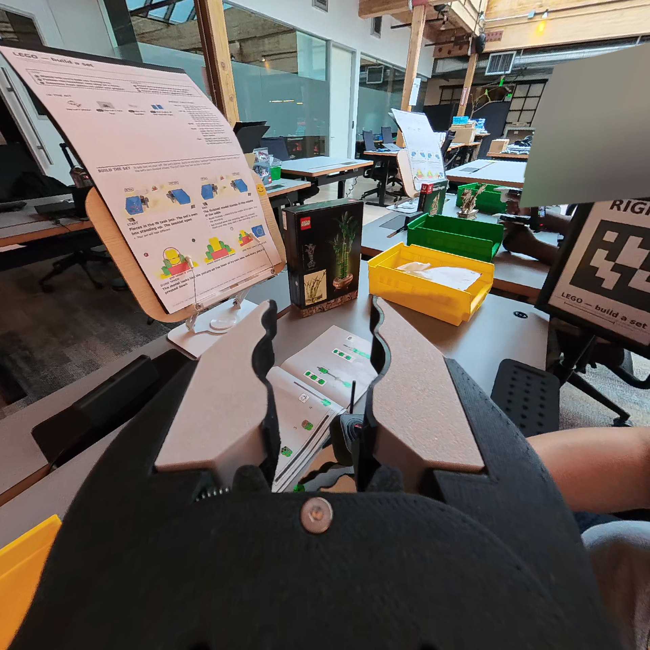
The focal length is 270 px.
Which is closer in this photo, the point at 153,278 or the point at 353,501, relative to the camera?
the point at 353,501

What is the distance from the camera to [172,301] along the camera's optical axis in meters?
0.477

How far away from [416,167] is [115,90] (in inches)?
52.53

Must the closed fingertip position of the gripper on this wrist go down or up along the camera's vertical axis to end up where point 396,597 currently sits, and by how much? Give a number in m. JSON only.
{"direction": "down", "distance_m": 0.055}

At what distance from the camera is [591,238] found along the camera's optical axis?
58.5cm

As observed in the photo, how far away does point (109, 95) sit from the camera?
0.431 metres

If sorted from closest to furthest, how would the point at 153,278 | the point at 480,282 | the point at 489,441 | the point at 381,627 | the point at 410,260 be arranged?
the point at 381,627
the point at 489,441
the point at 153,278
the point at 480,282
the point at 410,260

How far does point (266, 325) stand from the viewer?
0.114 metres

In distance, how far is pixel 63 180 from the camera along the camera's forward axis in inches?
123.17

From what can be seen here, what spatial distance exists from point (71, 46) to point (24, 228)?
354.0 centimetres

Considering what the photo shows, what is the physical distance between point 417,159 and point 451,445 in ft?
5.500

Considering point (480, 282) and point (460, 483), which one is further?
point (480, 282)

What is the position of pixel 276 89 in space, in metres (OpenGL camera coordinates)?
(-0.827, 4.003, -4.643)

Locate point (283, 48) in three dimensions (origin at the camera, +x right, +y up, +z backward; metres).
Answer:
(-0.684, 4.556, -4.495)

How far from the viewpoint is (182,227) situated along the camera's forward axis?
490mm

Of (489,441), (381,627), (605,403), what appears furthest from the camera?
(605,403)

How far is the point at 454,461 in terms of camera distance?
6.2cm

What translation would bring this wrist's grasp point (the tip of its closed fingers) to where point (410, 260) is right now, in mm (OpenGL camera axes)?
(279, 196, -733)

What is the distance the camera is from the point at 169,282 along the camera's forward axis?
1.559 feet

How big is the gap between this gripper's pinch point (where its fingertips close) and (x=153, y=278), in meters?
0.425

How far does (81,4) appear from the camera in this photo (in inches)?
117.10

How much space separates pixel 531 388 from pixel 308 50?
22.094 feet

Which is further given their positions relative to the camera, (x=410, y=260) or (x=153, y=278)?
(x=410, y=260)

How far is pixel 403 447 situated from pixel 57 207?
196.3 cm

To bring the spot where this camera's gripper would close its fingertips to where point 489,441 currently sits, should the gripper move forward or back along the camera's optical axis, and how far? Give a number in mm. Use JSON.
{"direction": "back", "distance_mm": 86}

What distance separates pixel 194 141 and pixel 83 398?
481 millimetres

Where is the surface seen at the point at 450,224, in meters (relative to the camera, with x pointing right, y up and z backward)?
(0.490, 0.392, -1.066)
